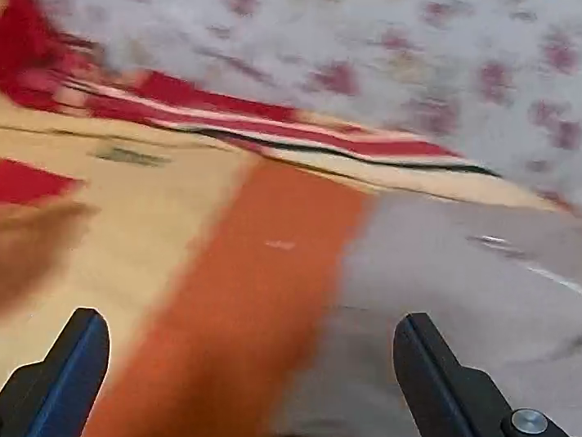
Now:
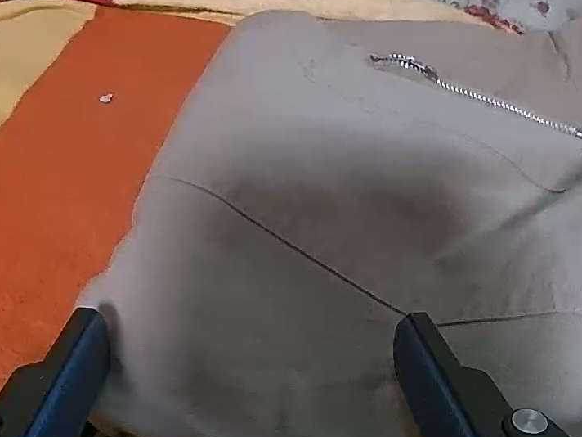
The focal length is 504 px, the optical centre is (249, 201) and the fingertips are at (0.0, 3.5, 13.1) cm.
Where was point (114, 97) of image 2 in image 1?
[282, 243]
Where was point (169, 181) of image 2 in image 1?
[330, 316]
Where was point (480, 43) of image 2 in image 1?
[552, 225]
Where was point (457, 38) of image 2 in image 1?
[535, 220]
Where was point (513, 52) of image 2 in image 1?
[577, 234]
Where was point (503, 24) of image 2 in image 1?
[571, 209]
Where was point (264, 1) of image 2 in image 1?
[389, 173]
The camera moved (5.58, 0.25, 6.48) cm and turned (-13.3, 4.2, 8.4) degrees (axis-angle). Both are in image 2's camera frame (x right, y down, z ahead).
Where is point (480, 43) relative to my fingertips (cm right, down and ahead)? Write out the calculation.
Match in image 1: (552, 225)
Lens distortion: too large to triangulate
Depth ≈ 23.1 cm
Right of the camera ≈ 11.9 cm
Down from the camera ≈ -8.1 cm
Offset = (right, down, depth) - fingertips = (11.9, -8.1, 23.1) - (0.0, 3.5, 13.1) = (11.9, -11.6, 10.0) cm
If I closed now, would that point be between the fingertips? no
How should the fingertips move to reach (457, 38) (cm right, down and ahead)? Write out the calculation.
Match in image 1: (535, 220)
Lens distortion: too large to triangulate
Depth ≈ 23.4 cm
Right of the camera ≈ 10.7 cm
Down from the camera ≈ -8.4 cm
Offset = (right, down, depth) - fingertips = (10.7, -8.4, 23.4) - (0.0, 3.5, 13.1) = (10.7, -11.9, 10.3) cm
If I closed now, would that point be between the fingertips? no
